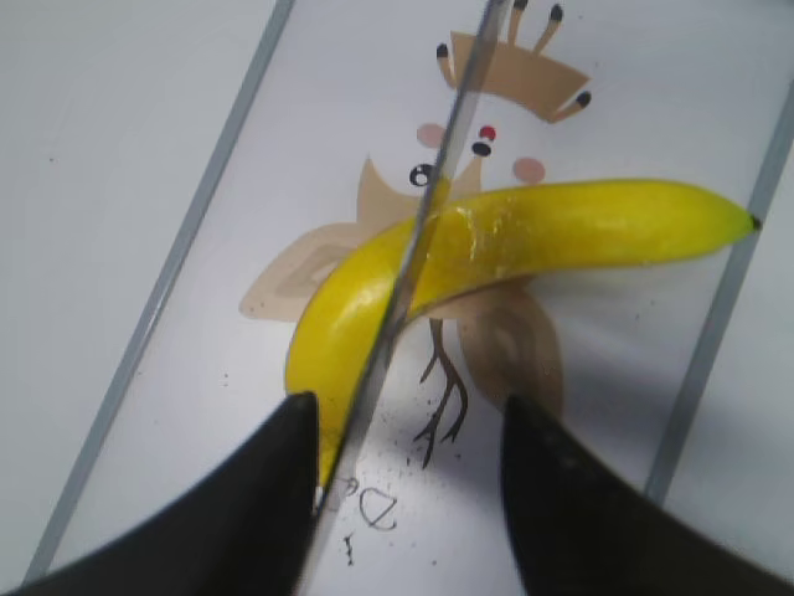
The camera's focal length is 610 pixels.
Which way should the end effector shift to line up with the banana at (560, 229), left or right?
Right.
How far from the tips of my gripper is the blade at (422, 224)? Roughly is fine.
0.12 meters.
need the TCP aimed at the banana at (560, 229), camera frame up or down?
Up.
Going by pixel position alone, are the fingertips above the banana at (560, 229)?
No.
